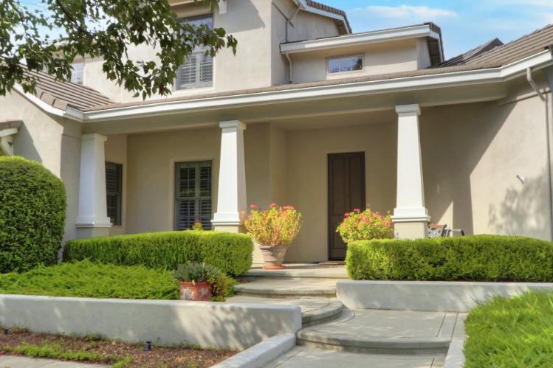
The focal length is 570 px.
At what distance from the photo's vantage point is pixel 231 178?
1210 centimetres

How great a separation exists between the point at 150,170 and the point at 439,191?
720 centimetres

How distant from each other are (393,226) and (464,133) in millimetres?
2806

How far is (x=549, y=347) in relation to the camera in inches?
190

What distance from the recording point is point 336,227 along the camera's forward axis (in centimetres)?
1367

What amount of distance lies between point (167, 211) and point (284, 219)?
410 centimetres

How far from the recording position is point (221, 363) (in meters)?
5.49

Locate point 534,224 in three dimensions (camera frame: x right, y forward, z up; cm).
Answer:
(453, 1001, -70)

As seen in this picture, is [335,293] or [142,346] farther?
[335,293]

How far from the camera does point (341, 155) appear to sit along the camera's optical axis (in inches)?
544

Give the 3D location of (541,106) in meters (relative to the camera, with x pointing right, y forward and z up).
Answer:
(4.65, 9.91, 1.37)

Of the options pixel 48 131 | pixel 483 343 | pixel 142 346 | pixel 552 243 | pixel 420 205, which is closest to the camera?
pixel 483 343

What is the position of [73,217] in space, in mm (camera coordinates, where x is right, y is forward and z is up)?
(-4551, 13009, -741)

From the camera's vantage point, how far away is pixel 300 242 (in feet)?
45.4

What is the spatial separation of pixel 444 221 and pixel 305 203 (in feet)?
11.3

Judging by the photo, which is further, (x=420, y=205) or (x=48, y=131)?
(x=48, y=131)

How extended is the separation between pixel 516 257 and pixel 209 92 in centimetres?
806

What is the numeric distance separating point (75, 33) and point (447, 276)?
20.9 ft

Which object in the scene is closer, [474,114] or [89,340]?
[89,340]

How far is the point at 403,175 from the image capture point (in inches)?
423

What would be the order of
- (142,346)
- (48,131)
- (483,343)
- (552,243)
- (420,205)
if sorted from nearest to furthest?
(483,343)
(142,346)
(552,243)
(420,205)
(48,131)

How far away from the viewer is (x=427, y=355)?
6.25m

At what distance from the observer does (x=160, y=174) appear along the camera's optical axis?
48.0 ft
